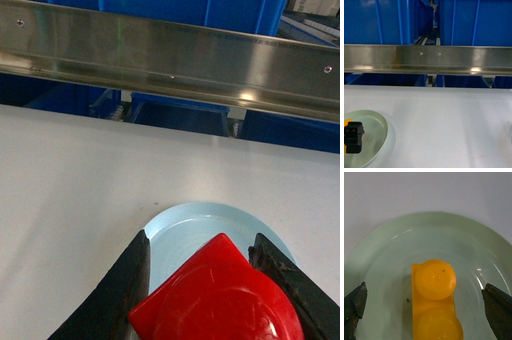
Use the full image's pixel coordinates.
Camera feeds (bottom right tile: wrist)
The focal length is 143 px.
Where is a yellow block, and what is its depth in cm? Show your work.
Pixel: (434, 302)
Edges: (412, 300), (453, 299)
Size in pixels = sqrt((453 - 412)^2 + (300 - 299)^2) = 41 px
Physical size ≈ 2.7 cm
Distance from the camera = focal length * physical size / size in pixels = 143 * 2.7 / 41 = 9.4 cm
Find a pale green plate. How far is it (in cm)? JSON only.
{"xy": [384, 252], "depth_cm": 15.2}
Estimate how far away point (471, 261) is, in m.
0.149
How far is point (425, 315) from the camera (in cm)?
8.9
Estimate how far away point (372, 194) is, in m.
0.189
